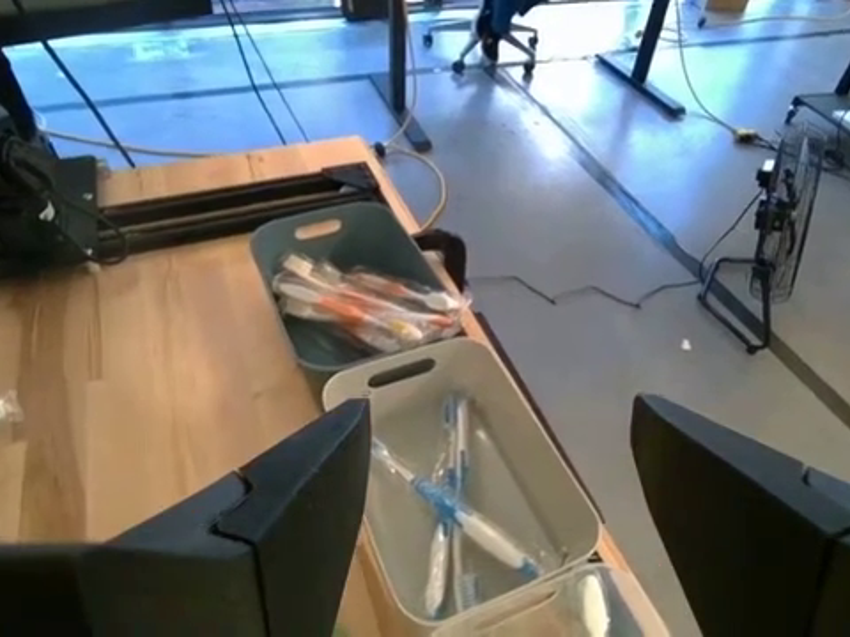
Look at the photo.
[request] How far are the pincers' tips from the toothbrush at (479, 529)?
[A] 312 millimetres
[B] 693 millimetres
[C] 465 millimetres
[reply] [A] 312 millimetres
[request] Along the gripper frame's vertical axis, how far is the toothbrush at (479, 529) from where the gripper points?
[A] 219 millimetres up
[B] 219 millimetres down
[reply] [B] 219 millimetres down
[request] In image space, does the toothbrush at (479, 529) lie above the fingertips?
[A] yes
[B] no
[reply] [B] no
